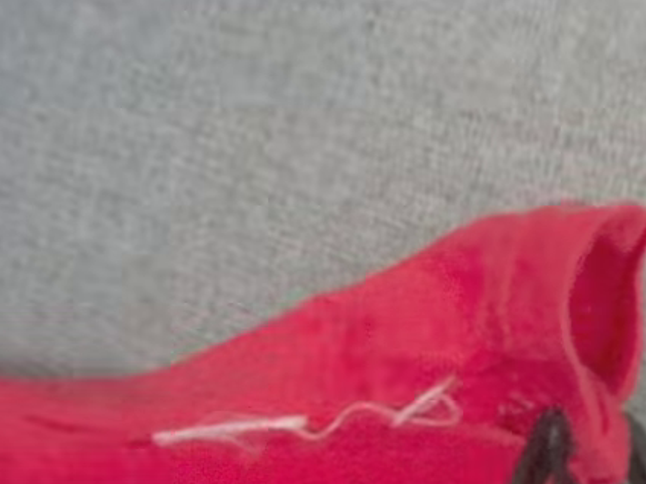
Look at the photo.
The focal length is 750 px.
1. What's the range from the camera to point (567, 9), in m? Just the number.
0.13
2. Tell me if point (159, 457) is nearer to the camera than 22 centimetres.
Yes.
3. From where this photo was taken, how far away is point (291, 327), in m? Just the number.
0.14
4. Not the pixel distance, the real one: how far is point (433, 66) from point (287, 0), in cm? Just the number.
3
